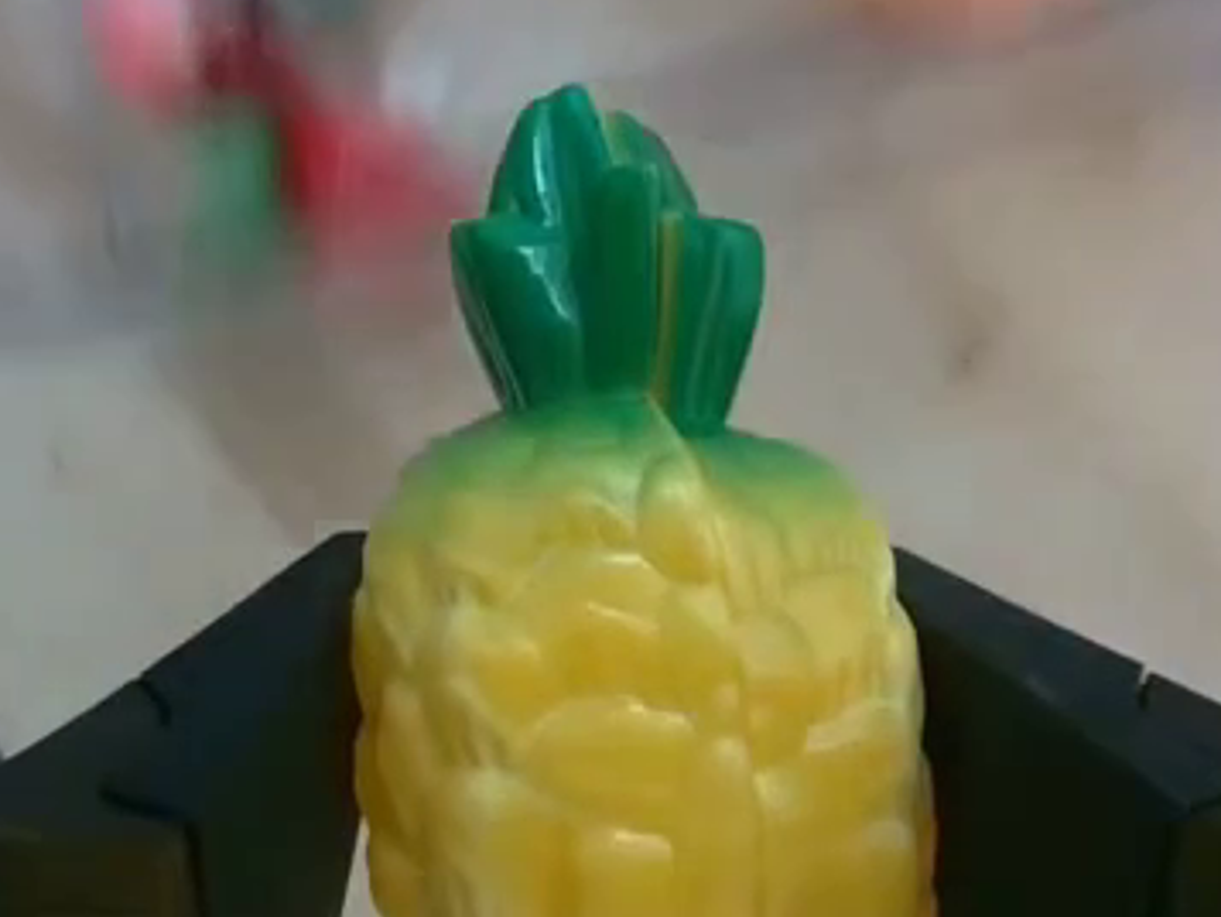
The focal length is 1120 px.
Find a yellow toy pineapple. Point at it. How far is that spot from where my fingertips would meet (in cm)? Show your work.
Where the fingertips would meet: at (637, 582), depth ≈ 10.9 cm
Yellow toy pineapple: at (644, 775), depth ≈ 7.4 cm
Forward = object depth − fingertip depth = 7.4 − 10.9 = -3.5 cm
Right of the fingertips ≈ -0.3 cm
Down from the fingertips ≈ 0.7 cm
Straight-line distance = √(forward² + right² + down²) = √((-3.5)² + (-0.3)² + 0.7²) = 3.6 cm
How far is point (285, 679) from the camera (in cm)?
7.4
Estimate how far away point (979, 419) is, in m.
0.183
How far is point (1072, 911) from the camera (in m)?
0.069
